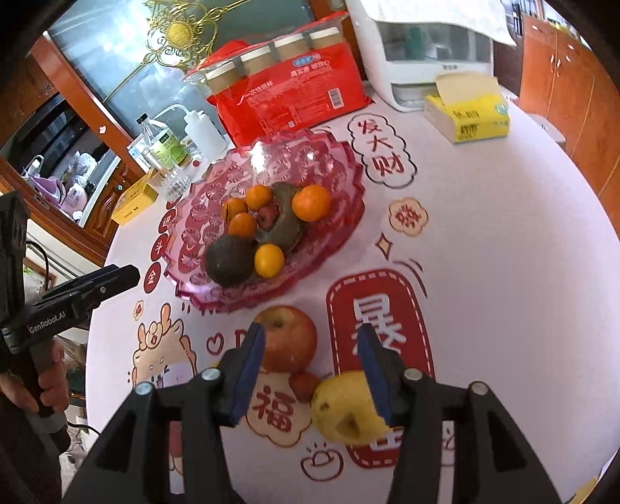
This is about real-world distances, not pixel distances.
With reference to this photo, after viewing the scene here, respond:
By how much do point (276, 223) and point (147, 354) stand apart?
0.995ft

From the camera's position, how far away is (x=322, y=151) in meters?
0.290

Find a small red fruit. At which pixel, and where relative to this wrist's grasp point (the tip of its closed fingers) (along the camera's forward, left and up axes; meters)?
(304,386), offset (0.066, 0.007, -0.071)

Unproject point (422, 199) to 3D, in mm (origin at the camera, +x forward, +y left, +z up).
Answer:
(273, -143, 87)

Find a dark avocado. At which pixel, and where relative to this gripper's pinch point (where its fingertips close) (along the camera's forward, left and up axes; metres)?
(228, 261), offset (0.101, 0.085, 0.043)

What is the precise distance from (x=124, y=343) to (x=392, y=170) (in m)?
0.555

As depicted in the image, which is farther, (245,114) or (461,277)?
(245,114)

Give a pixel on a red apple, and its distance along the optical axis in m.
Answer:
[289,337], 0.195 m

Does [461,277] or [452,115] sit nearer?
[461,277]

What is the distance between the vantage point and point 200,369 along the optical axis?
0.264 metres

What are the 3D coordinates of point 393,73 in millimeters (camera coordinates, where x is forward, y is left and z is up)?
(280, -139, 326)

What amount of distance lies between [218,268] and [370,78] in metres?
0.476

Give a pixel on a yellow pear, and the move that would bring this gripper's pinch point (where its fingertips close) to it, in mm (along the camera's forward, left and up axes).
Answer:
(347, 407), offset (24, -26, -68)

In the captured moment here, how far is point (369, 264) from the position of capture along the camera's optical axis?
0.259 m

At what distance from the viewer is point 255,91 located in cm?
31.9

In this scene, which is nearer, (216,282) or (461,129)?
(216,282)

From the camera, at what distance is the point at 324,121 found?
414 mm

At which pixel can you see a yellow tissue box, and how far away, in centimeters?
(467, 113), 24.9 centimeters

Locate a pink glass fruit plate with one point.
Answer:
(341,163)

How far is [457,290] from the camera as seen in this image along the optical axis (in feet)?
0.701

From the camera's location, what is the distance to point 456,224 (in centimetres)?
24.3

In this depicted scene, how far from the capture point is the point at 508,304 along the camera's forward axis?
18.6 cm

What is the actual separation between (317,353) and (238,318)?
0.111m
